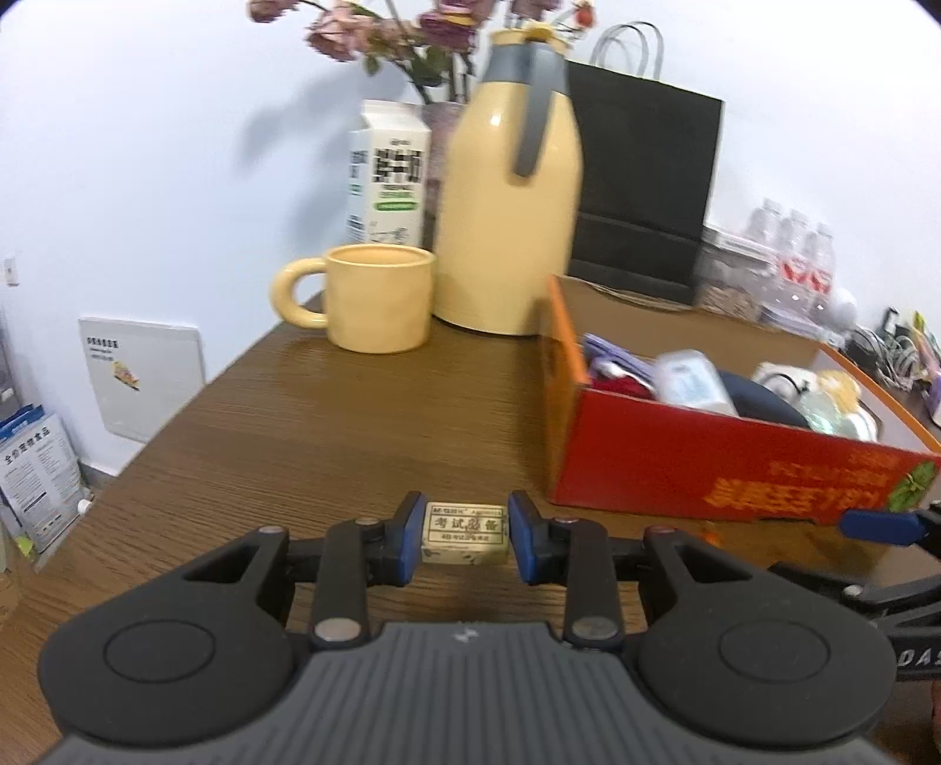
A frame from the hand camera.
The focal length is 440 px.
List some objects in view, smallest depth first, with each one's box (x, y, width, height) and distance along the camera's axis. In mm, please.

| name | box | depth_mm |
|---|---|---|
| red cardboard box | [540, 277, 401, 247] | 198 |
| white plastic container | [653, 350, 85, 66] | 229 |
| yellow mug | [270, 244, 165, 110] | 334 |
| yellow thermal jug | [433, 24, 149, 311] | 353 |
| white milk carton | [347, 100, 83, 146] | 416 |
| flower vase | [422, 102, 42, 116] | 434 |
| black paper bag | [568, 62, 155, 242] | 444 |
| white plastic container | [760, 305, 63, 35] | 495 |
| clear plastic bottle | [806, 223, 30, 100] | 528 |
| clear plastic bottle | [745, 198, 38, 47] | 539 |
| clear plastic bottle | [766, 209, 44, 107] | 551 |

